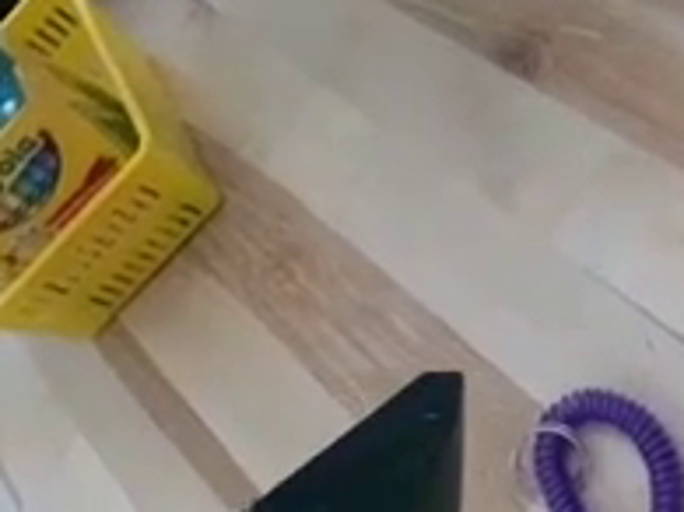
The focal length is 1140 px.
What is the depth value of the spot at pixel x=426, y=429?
9.0 cm.

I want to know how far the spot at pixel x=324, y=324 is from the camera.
43.5 cm.

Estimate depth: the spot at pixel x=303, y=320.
44.3 cm.

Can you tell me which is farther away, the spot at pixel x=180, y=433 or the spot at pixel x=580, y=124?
The spot at pixel x=180, y=433.

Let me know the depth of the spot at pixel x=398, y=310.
41.4 cm.

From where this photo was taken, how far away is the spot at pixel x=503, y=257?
39.2 cm.

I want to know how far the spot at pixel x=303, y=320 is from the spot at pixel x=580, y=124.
13.1 cm.

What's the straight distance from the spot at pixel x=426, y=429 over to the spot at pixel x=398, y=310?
32.5 cm.

